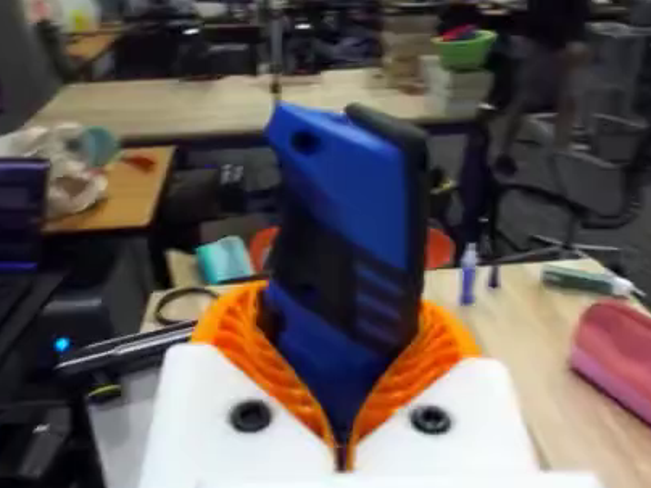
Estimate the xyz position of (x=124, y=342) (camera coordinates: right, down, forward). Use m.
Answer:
(-0.119, 0.058, 0.350)

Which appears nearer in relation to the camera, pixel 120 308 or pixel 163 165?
pixel 120 308

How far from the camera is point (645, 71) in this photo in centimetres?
297.1

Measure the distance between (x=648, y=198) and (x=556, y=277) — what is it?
7.839ft

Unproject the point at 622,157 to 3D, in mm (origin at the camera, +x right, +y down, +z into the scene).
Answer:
(1295, -380, 2569)

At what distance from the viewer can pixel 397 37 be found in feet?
7.979

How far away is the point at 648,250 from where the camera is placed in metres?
2.524

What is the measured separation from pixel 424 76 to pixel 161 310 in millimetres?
1779

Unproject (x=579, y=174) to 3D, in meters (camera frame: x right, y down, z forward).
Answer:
(1.082, -0.296, 2.516)

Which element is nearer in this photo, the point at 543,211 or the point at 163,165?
the point at 163,165

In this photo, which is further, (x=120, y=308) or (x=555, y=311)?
(x=120, y=308)

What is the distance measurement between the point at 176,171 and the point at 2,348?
113.5 cm

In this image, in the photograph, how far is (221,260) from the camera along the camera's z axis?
1043 mm

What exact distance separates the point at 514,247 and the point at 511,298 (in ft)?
6.068

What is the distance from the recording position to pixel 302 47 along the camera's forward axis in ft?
9.407

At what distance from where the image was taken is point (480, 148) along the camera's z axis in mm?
2174

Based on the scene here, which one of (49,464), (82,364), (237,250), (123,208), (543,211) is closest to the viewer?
(82,364)

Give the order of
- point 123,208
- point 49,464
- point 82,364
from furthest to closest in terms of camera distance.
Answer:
point 123,208
point 49,464
point 82,364

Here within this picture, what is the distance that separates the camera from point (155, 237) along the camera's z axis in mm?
1417

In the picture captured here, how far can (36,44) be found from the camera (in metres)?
2.559

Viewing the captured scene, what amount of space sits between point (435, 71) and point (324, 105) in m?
0.434

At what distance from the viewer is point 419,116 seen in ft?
6.987

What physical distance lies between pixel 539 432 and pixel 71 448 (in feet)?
1.685
